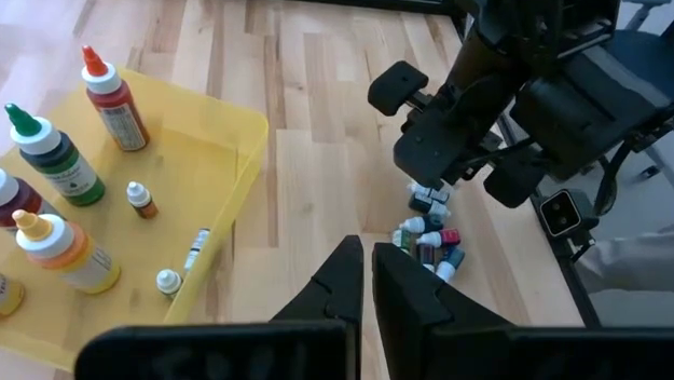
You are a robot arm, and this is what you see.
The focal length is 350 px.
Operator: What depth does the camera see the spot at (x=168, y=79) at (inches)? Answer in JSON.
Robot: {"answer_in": 17.5}
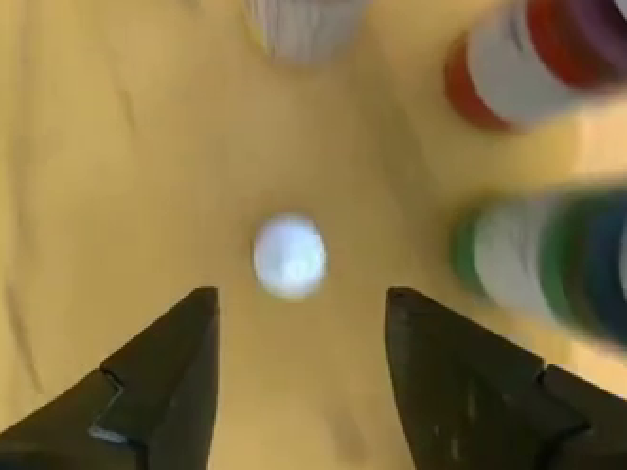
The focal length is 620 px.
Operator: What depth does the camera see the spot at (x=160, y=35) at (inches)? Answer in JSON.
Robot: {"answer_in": 7.0}
